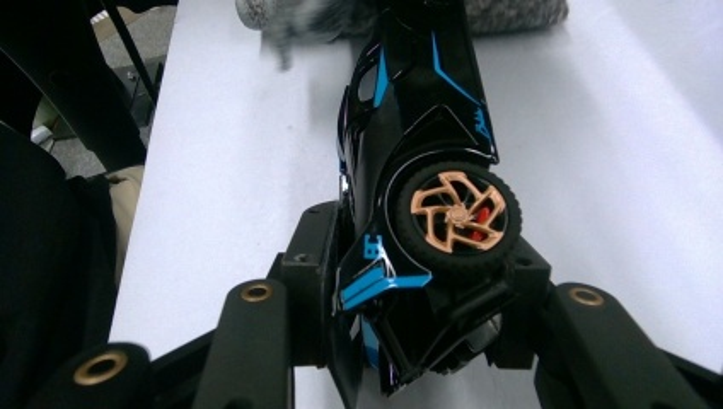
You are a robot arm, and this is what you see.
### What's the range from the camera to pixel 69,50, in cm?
34.5cm.

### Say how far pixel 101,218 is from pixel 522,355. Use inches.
11.3in.

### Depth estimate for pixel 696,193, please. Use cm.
13.3cm.

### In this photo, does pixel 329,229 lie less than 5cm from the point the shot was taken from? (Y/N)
N.

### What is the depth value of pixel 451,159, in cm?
6.4cm.

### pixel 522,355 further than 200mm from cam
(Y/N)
N.

